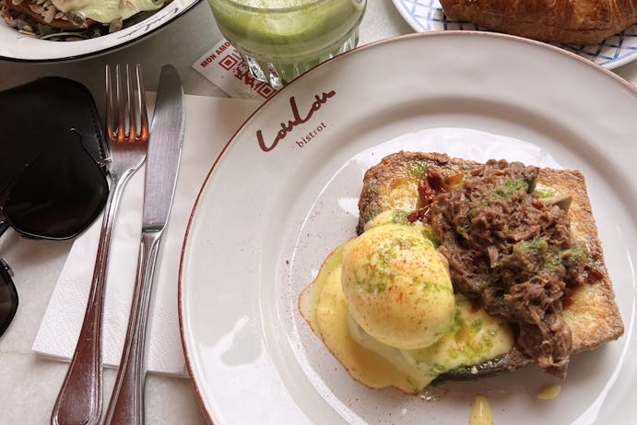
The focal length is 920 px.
[request] I'm about to grab the toast slice located at <551, 184>. How wide is it?
A) 4.6 inches
B) 2.8 inches
[reply] A) 4.6 inches
[request] What's the 3D distance the toast slice located at <551, 184> to the silver knife located at <154, 224>?
A) 14.4 inches
B) 8.1 inches
[reply] B) 8.1 inches
